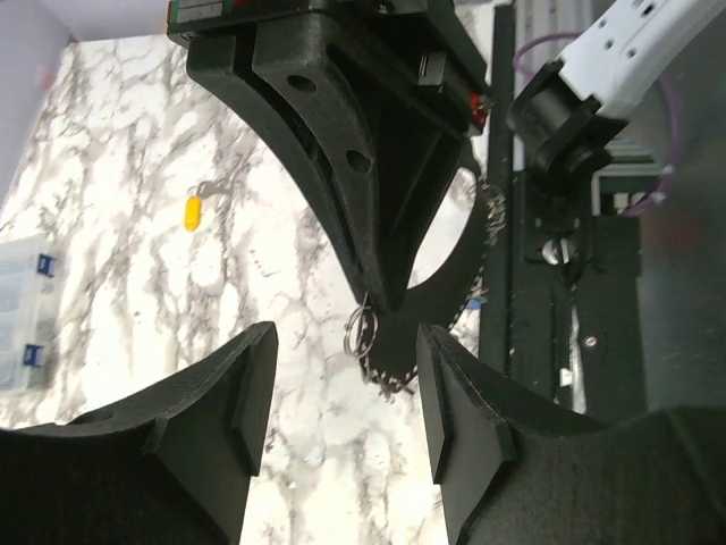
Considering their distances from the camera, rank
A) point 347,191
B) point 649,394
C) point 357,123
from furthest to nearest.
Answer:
point 649,394
point 347,191
point 357,123

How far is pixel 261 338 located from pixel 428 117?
0.09 m

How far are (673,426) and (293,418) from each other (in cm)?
47.3

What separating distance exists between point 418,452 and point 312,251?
0.25 meters

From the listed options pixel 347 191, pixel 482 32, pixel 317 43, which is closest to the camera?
pixel 317 43

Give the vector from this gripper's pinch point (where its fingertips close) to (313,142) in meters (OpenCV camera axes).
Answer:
(-0.011, -0.064, -0.001)

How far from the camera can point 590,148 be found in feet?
1.21

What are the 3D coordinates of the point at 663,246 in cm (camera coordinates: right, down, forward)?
(30.1, -3.2, 44.7)

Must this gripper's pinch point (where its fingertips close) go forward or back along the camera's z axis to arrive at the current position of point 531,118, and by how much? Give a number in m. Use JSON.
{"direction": "forward", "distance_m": 0.234}

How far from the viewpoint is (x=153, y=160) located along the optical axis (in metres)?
0.63

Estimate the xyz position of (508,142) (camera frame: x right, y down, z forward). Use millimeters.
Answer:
(168, -160, 522)

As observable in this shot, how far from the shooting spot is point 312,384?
1.577ft

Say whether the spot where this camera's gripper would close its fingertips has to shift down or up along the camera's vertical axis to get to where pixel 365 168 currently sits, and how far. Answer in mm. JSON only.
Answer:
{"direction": "up", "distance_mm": 54}

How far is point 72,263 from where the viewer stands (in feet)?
1.98

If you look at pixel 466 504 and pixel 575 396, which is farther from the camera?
pixel 575 396

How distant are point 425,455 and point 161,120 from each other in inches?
23.00

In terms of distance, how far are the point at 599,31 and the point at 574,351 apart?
0.920 feet

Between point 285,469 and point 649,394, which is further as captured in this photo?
point 285,469

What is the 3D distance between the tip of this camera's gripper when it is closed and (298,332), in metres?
0.36

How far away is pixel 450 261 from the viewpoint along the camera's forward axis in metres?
0.28

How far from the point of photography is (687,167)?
466 mm

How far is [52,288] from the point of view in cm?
58.3

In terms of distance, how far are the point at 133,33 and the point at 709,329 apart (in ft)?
3.00

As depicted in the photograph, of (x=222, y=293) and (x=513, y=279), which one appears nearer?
(x=513, y=279)

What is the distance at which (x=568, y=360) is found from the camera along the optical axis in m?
0.43

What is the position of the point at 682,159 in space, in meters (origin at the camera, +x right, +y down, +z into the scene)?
(0.337, -0.126, 0.470)

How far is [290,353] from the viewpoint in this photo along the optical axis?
497 millimetres
